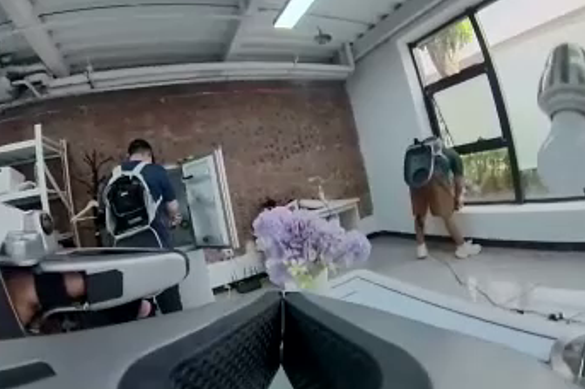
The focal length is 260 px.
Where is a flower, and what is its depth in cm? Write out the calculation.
Position in the image: (309, 244)
Opposite edges: (301, 209), (323, 275)
Apparent size = sqrt((323 - 301)**2 + (275 - 209)**2) = 70 px
Real size ~ 9.8 cm
Distance from the camera = focal length * real size / apparent size = 260 * 9.8 / 70 = 36.4 cm
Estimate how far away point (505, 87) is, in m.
2.17
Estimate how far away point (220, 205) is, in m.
2.05
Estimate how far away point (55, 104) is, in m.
2.31
